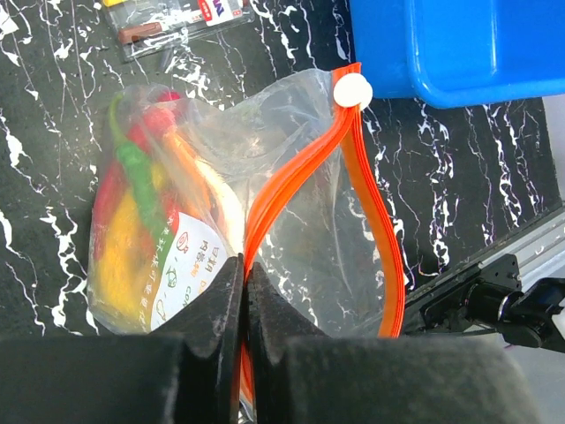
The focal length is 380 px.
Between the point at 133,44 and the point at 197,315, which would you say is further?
the point at 133,44

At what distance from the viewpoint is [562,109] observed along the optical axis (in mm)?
650

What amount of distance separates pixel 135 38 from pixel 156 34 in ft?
0.07

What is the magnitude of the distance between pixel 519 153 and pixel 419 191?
21.1cm

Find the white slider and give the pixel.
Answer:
[352, 90]

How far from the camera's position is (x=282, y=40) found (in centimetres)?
43.1

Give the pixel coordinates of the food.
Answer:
(138, 194)

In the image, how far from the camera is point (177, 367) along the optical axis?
0.04 m

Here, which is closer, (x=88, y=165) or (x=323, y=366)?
(x=323, y=366)

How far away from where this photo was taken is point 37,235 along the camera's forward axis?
0.34 metres

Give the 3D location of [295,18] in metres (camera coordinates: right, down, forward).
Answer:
(0.014, -0.219, 0.436)

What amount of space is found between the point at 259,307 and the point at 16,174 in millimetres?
336

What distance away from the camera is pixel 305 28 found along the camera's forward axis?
44.2 cm

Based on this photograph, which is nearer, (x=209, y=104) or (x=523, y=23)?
(x=209, y=104)

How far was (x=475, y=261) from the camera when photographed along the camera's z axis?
0.60 meters

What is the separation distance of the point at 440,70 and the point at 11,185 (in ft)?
1.75

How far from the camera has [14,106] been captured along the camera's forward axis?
32.0 cm

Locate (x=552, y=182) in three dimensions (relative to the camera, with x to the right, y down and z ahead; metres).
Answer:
(0.447, -0.049, 0.670)

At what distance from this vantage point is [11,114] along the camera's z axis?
31.9 centimetres
